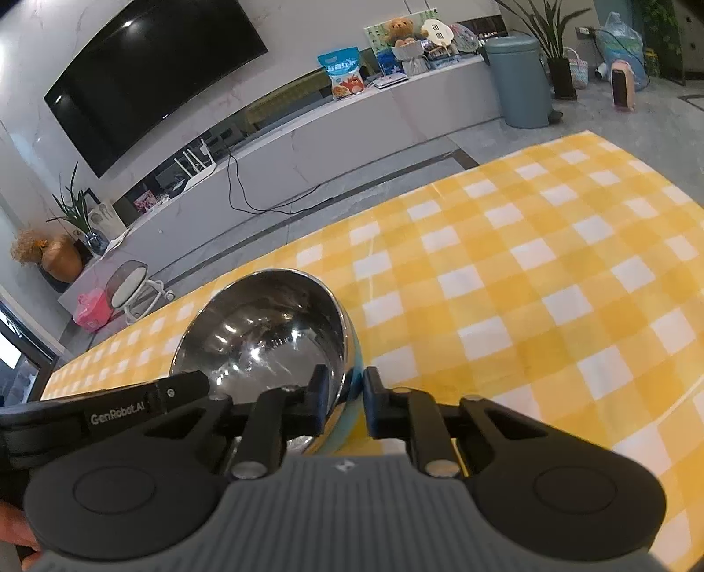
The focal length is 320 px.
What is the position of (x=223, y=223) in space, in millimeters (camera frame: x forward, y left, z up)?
(1585, 630, 377)

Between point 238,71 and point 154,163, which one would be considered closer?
point 238,71

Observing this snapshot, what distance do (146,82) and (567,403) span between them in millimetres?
1869

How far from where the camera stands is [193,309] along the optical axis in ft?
1.296

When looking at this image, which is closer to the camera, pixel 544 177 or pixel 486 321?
pixel 486 321

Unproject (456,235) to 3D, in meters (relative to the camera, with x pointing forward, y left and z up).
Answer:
(0.280, -0.098, 0.055)

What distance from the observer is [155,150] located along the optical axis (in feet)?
4.894

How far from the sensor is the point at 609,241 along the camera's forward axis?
0.650 ft

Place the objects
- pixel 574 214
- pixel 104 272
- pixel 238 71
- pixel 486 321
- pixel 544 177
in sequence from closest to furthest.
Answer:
pixel 486 321
pixel 574 214
pixel 544 177
pixel 238 71
pixel 104 272

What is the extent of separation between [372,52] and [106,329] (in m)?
2.174

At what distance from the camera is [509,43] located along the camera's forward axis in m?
0.882

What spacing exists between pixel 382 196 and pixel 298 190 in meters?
0.500

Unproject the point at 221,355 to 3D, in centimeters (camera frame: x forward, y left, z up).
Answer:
(19.1, 7.6, -3.6)

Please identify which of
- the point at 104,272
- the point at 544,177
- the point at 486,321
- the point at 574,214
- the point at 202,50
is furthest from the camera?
the point at 104,272

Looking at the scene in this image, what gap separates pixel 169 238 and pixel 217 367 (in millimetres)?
1709

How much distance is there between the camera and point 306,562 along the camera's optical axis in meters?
0.038

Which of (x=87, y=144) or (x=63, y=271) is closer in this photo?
(x=87, y=144)

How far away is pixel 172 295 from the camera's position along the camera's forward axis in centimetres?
140.8

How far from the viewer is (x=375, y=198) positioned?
3.950ft

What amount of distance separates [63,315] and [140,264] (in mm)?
1529

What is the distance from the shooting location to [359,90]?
52.83 inches

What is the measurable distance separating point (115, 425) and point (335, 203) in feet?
4.230

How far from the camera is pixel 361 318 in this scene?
263 mm
